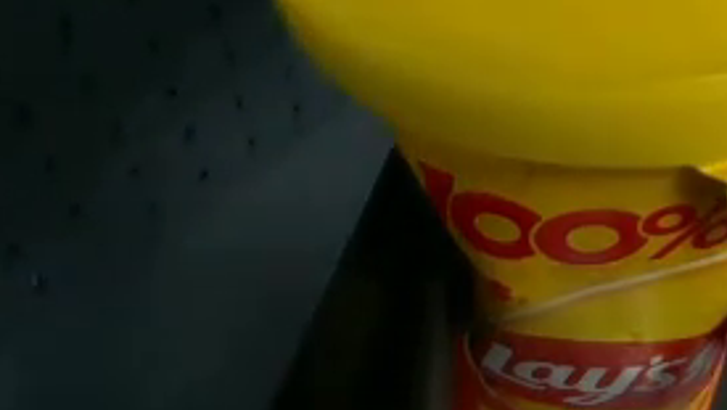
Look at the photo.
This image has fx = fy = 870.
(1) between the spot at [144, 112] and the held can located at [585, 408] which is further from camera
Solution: the spot at [144, 112]
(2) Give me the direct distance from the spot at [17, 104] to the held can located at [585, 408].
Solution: around 10.3in
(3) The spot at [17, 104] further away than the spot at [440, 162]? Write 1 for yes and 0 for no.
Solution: 1
